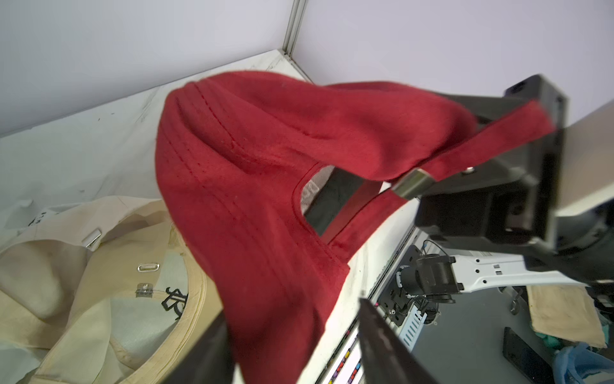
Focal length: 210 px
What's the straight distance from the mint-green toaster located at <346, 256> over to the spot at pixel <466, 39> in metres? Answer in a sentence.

This photo doesn't show any mint-green toaster.

Check whether the distance from the camera to the metal buckle located at <413, 183> exceeds 0.19 meters.

no

